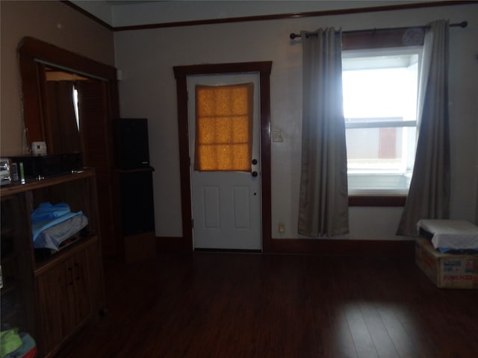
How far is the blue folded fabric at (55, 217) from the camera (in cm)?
223.5
